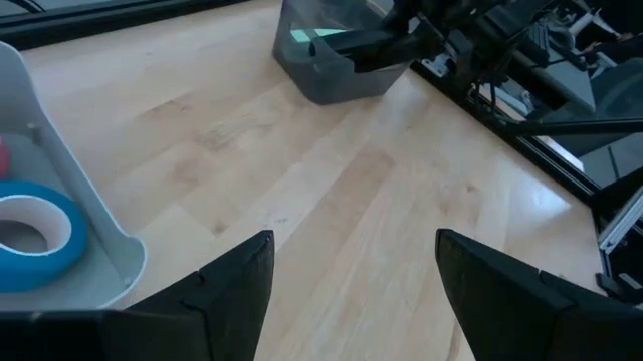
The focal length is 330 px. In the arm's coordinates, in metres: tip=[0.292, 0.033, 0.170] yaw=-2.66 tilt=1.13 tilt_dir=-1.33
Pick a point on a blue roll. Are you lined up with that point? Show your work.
Blue roll: at (34, 206)
Spot straight below the gripper: (228, 357)
Gap right in the image ≈ -0.144 m
Gap up in the image ≈ 0.064 m
Image right, in the arm's axes = (cos(yaw), sin(yaw)) = (cos(-2.66), sin(-2.66)) = (-0.886, -0.463)
Image up, in the arm's axes = (-sin(yaw), cos(yaw)) = (0.463, -0.886)
Move = gap right * image right + gap up * image up = -0.144 * (-0.886, -0.463) + 0.064 * (0.463, -0.886) = (0.157, 0.010) m
New position = tip + move = (0.292, 0.033) + (0.157, 0.010) = (0.449, 0.043) m
Length of the move = sqrt(0.157^2 + 0.010^2) = 0.157 m
Lined up (within 0.02 m)? 0.157 >= 0.02, so no
